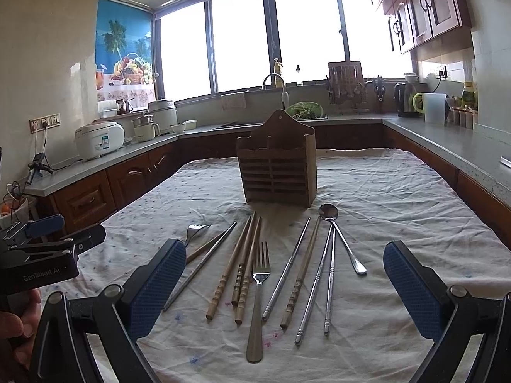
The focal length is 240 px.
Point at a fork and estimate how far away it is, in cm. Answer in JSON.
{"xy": [262, 265], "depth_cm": 29.9}
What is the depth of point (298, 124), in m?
0.48
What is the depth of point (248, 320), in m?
0.21
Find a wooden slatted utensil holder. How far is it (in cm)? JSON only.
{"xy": [277, 158], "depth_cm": 44.9}
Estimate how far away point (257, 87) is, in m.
2.15
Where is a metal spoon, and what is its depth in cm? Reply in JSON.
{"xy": [328, 212], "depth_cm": 40.6}
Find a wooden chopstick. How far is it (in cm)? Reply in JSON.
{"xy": [212, 308], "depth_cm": 22.4}
